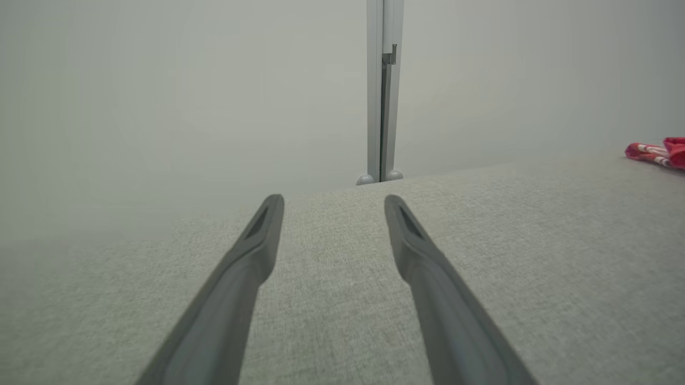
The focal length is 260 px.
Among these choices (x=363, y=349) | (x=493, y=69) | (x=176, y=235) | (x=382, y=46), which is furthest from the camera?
(x=493, y=69)

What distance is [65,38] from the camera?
1.206 ft

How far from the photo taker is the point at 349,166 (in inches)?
22.14

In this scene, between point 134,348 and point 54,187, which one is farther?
point 54,187

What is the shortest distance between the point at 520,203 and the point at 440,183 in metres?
0.073

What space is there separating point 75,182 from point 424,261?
2.110 feet

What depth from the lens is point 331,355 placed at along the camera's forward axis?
0.112 meters

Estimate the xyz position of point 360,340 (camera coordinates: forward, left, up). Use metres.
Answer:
(0.118, -0.008, -0.071)

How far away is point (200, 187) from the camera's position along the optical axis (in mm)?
513

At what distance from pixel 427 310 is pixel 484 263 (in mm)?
113

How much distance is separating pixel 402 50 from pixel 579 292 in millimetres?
471

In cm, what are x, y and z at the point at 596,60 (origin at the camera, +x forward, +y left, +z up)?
(57.4, -59.1, 29.2)

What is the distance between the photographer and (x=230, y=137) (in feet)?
1.590

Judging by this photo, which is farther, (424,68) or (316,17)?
(424,68)

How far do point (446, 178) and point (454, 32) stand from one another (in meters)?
0.369

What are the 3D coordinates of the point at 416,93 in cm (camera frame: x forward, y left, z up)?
(52.7, -14.9, 18.7)

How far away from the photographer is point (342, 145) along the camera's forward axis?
54.0cm

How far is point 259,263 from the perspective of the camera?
0.252ft

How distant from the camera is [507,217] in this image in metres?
0.199

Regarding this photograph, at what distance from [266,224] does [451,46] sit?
0.556 meters

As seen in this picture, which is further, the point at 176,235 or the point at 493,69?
the point at 493,69

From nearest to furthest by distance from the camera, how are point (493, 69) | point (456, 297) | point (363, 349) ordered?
point (456, 297), point (363, 349), point (493, 69)

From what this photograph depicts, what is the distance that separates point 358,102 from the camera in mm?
509
